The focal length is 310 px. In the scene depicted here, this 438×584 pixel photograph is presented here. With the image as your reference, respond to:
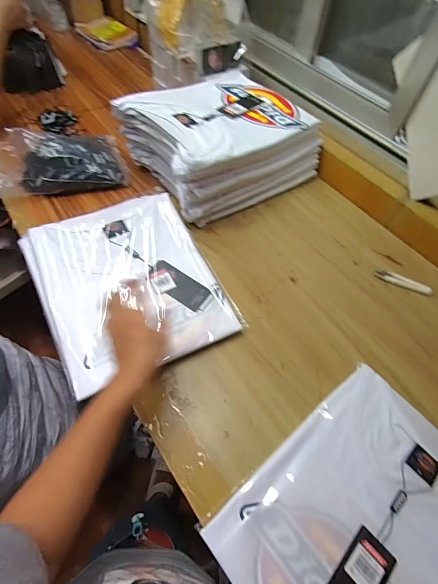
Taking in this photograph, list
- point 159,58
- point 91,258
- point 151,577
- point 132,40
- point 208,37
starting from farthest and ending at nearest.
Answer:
point 132,40 > point 159,58 > point 208,37 > point 91,258 > point 151,577

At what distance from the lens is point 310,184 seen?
72.5 centimetres

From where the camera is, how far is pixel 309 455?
1.354 ft

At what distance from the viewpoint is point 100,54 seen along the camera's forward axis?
104.6cm

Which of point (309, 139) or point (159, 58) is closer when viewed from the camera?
point (309, 139)

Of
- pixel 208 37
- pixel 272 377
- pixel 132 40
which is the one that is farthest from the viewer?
pixel 132 40

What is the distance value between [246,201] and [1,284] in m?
0.980

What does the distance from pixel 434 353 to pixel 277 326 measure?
0.261 metres

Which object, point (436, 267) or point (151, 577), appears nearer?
point (151, 577)

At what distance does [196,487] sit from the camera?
39.6 cm

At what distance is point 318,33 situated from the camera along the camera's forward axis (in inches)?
27.13

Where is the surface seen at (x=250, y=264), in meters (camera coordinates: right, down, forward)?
(0.060, -0.052, 0.592)

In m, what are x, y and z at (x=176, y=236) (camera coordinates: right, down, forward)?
(-0.078, -0.103, 0.576)

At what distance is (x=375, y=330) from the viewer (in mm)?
540

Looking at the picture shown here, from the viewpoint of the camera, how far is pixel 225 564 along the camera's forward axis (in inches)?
13.56

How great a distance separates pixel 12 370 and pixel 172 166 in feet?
1.881

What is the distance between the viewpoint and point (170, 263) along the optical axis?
1.795 ft

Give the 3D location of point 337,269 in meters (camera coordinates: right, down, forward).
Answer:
(0.230, -0.043, 0.605)

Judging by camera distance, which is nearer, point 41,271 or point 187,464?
point 187,464

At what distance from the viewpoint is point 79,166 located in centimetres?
65.0

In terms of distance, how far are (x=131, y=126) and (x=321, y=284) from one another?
0.491 m

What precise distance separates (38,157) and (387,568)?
85.1 centimetres

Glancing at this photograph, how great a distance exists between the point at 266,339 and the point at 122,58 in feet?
3.588
